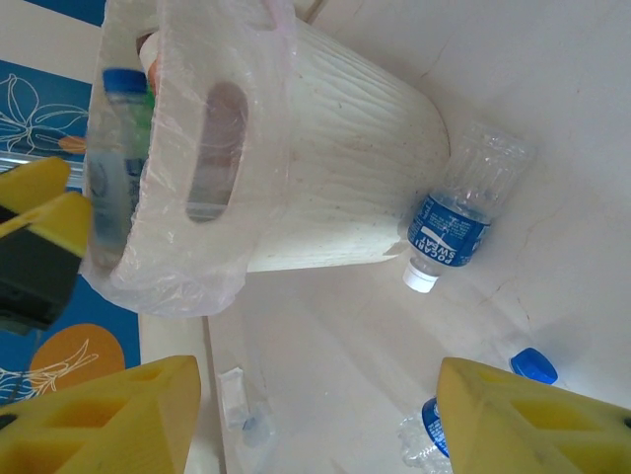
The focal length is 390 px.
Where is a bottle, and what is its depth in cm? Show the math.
Pixel: (448, 229)
Endpoints: (412, 287), (505, 134)
Apparent size = sqrt((505 - 412)^2 + (287 - 134)^2) = 179 px
Actual size: about 15.8 cm
Depth = focal length * actual size / apparent size = 390 * 15.8 / 179 = 34.4 cm
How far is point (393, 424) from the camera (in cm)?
43.9
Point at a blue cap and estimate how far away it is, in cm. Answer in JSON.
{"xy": [528, 364], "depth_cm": 29.8}
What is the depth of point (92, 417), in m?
0.073
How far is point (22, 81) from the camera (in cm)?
64.2
